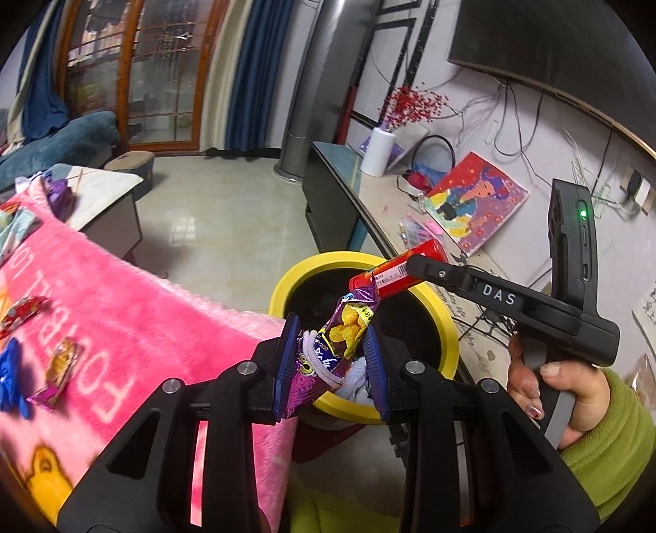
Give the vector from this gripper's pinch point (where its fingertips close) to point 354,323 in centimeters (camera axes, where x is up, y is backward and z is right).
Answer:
(0.9, 2.8, 1.1)

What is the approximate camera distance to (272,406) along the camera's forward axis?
0.218 ft

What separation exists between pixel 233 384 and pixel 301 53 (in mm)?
2167

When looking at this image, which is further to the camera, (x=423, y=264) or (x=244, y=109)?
(x=244, y=109)

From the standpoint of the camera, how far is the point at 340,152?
3.744 feet

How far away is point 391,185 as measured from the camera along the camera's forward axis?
969 millimetres

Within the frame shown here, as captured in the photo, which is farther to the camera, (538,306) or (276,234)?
(276,234)

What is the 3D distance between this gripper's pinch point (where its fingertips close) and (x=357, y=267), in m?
0.297

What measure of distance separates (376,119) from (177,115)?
170.4 cm

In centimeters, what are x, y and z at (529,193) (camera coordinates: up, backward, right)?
(21.1, -57.7, 62.8)

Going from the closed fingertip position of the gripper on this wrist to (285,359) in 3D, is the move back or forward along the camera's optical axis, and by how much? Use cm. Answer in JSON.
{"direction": "back", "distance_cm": 4.3}

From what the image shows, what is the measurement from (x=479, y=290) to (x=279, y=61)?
2.021m

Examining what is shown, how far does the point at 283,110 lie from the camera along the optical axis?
177.5 centimetres

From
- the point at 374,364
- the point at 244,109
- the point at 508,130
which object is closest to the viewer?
the point at 374,364

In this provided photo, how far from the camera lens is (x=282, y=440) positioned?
0.158 meters

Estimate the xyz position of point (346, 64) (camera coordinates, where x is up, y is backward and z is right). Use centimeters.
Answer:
(134.4, -133.5, 13.2)

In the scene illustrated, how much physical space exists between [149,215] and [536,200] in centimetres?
172.6

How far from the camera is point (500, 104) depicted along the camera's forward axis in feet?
1.984

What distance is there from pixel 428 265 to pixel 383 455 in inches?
28.83

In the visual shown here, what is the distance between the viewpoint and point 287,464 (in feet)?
0.504

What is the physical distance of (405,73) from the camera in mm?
1057

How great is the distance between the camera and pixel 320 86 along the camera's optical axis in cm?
137.0

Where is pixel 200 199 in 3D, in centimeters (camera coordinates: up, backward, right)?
(37.3, -135.2, -76.1)

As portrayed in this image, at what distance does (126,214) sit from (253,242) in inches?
24.97

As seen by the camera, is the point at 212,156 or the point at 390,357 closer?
the point at 390,357

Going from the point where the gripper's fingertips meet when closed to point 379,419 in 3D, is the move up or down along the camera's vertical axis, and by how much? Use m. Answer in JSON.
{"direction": "down", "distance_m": 0.130}

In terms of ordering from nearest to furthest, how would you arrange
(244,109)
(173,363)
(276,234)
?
(173,363), (276,234), (244,109)
